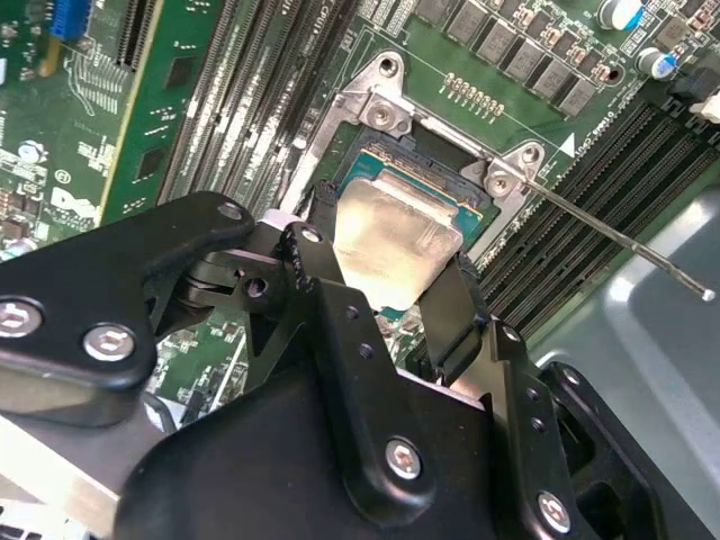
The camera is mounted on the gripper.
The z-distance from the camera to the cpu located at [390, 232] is 14.2 cm.
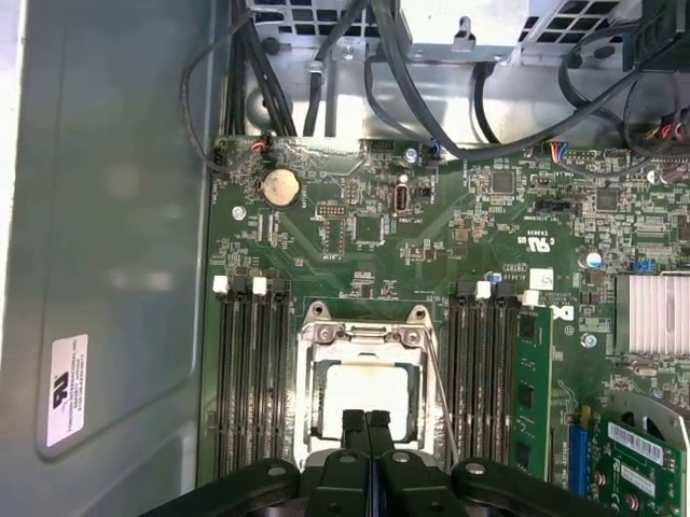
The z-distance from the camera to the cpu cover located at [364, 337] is 22.9 cm.
